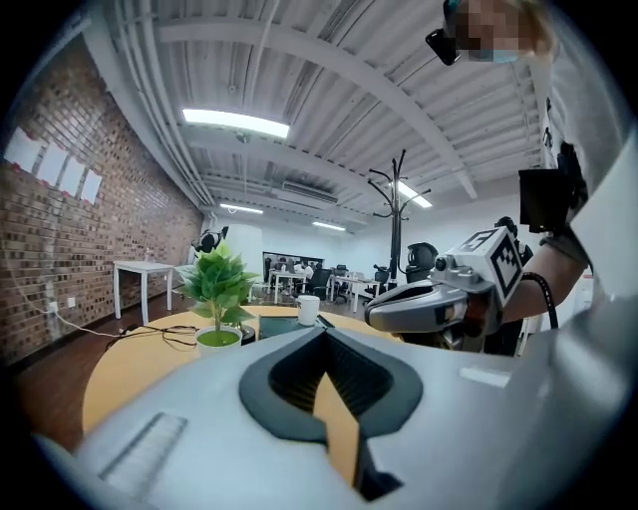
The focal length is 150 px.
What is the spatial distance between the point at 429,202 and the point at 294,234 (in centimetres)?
420.8

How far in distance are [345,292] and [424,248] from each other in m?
4.481

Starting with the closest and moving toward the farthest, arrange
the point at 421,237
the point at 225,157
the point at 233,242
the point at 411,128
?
the point at 233,242
the point at 411,128
the point at 225,157
the point at 421,237

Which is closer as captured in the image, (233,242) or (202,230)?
(233,242)

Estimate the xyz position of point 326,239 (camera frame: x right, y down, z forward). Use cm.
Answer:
(9.4, -47.7, 564.5)

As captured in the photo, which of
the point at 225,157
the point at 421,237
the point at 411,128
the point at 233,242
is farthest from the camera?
the point at 421,237

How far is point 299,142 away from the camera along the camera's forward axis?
7.325ft

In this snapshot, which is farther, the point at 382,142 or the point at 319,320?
the point at 382,142

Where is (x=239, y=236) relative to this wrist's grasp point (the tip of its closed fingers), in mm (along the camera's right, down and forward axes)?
(-267, -101, 316)

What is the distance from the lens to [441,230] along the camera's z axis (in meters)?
3.251

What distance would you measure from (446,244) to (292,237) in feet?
15.416

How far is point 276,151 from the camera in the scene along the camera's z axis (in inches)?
87.80

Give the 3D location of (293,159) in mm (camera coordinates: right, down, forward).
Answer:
(-534, -1624, 2369)

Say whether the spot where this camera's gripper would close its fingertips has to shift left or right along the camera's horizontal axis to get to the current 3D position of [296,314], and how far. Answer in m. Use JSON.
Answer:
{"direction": "left", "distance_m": 0.173}

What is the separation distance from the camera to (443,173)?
2.396 m

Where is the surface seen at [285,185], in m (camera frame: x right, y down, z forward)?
(-0.868, -1.505, 3.179)

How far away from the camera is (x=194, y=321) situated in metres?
0.502

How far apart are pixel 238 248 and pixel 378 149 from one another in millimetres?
2769

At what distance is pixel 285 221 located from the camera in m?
5.232

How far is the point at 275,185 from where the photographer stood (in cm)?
347.2

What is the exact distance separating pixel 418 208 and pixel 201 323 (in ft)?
15.942

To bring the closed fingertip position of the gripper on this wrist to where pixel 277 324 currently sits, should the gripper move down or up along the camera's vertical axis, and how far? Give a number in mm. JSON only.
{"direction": "down", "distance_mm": 199}

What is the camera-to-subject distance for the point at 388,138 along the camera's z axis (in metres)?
1.922

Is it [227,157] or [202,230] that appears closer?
[227,157]

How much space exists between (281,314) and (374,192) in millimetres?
3274

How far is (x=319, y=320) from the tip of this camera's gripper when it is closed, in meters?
0.495

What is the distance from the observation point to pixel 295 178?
11.112ft
